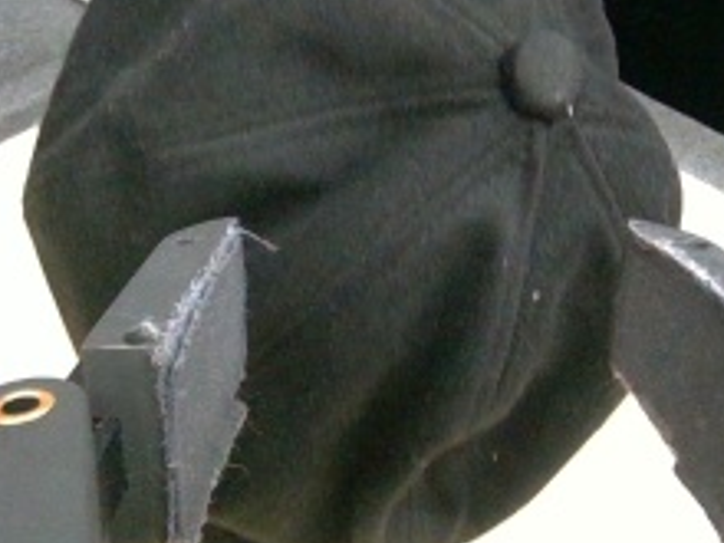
The spot at pixel (705, 334) sits 8.1 cm from the camera.
The camera sees the spot at pixel (304, 383) at a depth of 17.2 cm.
Looking through the camera, the spot at pixel (347, 123) is about 16.0 cm away.
Comparing the spot at pixel (238, 44) with the spot at pixel (603, 389), the nearer to the camera is the spot at pixel (238, 44).
The spot at pixel (603, 284) is at a depth of 17.2 cm.
The distance between the lens and the spot at pixel (153, 192) is 16.5 cm.
